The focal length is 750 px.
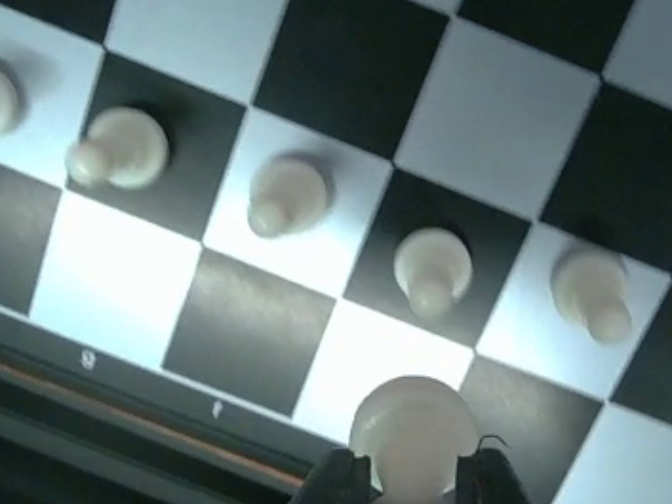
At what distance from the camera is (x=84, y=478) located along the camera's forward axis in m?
0.23

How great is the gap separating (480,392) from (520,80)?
0.07 m

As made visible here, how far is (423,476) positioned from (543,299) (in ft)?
0.23

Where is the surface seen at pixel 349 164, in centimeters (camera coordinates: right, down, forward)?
(0.3, -1.8, 15.4)

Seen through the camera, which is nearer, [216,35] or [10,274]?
[216,35]

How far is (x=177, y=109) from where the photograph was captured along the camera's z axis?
156 millimetres

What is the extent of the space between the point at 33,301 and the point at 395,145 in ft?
0.29

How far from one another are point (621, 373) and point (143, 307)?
0.348 feet

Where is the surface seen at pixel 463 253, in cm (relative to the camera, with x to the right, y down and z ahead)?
(2.6, 0.0, 15.1)

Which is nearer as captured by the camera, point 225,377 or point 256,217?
point 256,217

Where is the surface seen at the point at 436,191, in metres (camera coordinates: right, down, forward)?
(0.021, -0.013, 0.153)

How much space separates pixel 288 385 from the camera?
0.17 metres

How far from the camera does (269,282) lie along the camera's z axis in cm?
16.4

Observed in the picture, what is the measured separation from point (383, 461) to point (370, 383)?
6.5 centimetres

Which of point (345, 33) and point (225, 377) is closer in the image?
point (345, 33)

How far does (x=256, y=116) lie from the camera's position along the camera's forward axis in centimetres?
15.4

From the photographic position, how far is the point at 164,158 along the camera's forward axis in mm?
157

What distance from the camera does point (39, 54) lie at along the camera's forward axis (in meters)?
0.16

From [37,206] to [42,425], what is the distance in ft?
0.29

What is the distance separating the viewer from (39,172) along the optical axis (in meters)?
0.17

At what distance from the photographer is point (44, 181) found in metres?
0.17
